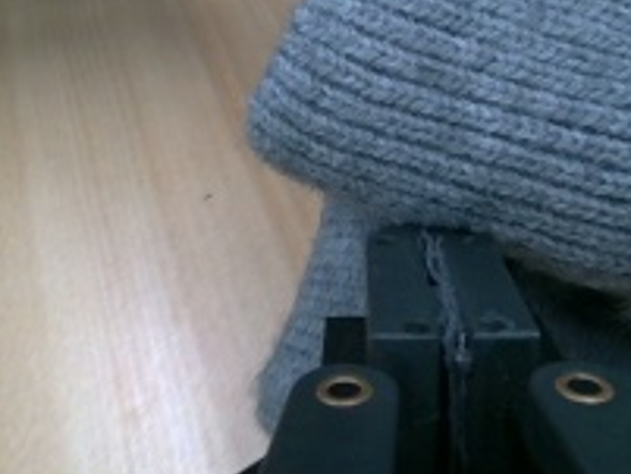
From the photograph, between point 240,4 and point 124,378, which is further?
point 240,4

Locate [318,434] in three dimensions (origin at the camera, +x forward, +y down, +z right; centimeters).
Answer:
(6.3, 1.8, 0.0)

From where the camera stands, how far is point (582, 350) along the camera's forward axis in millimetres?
107

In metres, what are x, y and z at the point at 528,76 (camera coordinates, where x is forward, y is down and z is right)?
(0.107, -0.026, 0.035)

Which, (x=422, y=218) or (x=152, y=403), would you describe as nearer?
(x=422, y=218)

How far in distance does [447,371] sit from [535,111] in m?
0.051

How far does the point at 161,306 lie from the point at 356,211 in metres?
0.075

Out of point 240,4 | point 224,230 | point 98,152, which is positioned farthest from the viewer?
point 240,4

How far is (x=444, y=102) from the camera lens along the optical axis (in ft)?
0.366

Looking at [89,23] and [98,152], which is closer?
[98,152]

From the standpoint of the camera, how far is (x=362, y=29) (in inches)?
4.45

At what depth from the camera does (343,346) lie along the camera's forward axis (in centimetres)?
8.9

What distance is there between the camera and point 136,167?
19.9 cm

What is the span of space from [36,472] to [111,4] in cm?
16.5

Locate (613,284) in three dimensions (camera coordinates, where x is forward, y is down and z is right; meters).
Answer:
(0.093, 0.007, 0.042)

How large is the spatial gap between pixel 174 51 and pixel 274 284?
100 millimetres

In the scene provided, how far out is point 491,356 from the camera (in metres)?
0.074

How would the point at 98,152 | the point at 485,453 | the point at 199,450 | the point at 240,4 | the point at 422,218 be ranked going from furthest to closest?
the point at 240,4 → the point at 98,152 → the point at 199,450 → the point at 422,218 → the point at 485,453

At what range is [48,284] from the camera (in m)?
0.181

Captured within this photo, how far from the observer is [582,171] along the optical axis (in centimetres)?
10.6

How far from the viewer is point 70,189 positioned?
19.9 centimetres

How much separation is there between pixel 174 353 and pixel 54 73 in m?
0.118

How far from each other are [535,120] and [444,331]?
0.046 metres
